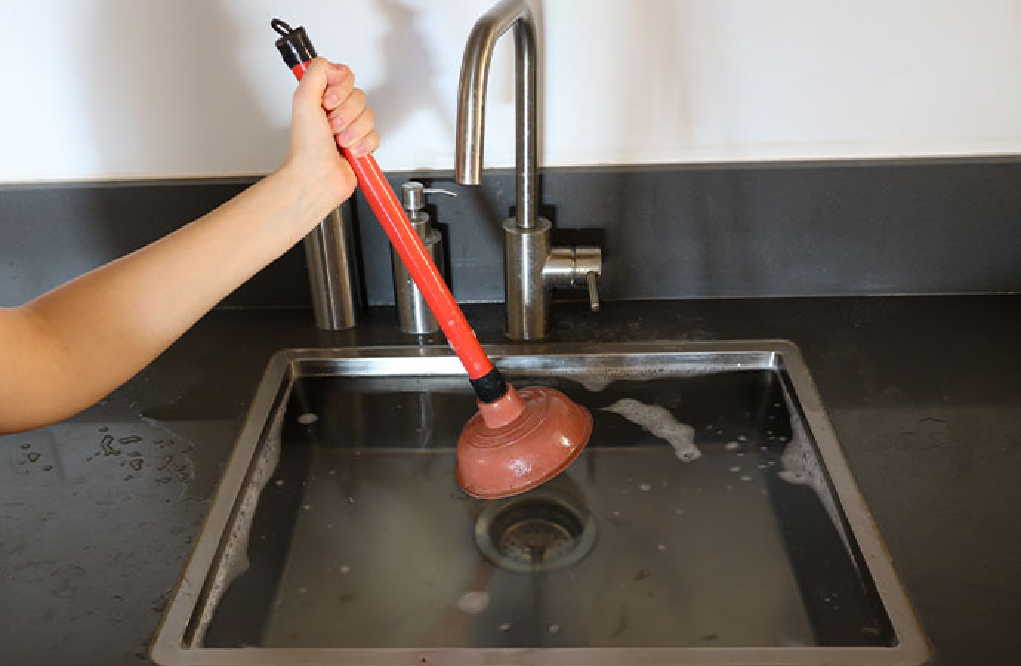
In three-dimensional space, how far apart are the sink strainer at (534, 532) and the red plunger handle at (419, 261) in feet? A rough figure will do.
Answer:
1 foot
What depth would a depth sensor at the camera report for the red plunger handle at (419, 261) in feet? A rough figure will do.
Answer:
4 feet
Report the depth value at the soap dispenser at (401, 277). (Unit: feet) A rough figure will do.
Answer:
5 feet
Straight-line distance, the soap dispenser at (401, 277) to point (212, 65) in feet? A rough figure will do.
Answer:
1 foot
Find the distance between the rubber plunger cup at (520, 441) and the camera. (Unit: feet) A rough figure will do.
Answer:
4 feet
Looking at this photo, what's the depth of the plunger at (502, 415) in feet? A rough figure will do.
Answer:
4 feet
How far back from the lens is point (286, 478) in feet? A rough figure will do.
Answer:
4 feet
